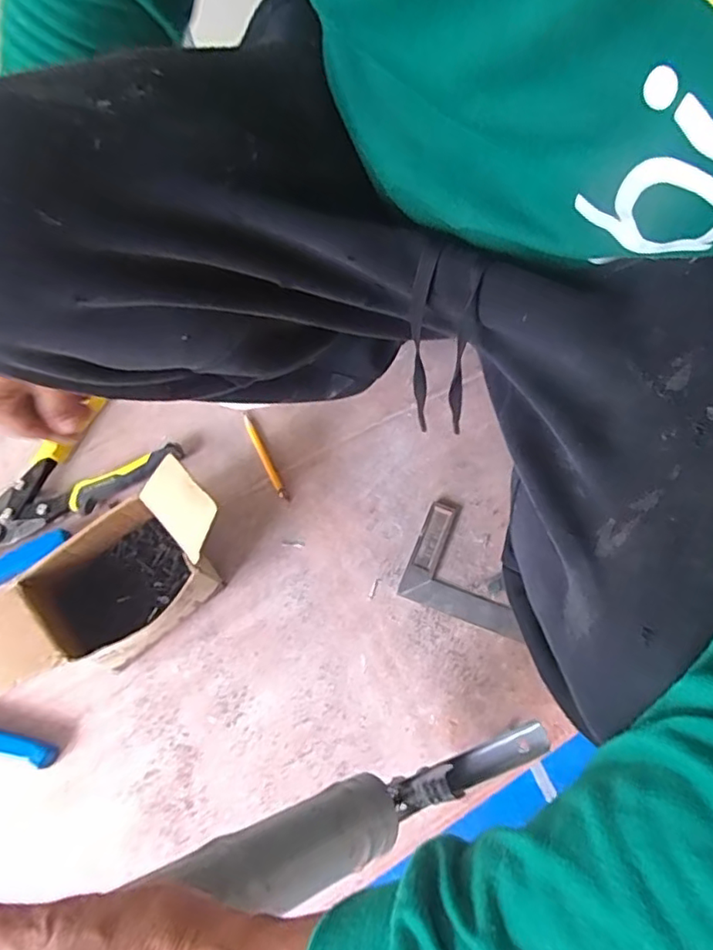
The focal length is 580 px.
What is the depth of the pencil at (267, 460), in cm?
63.7
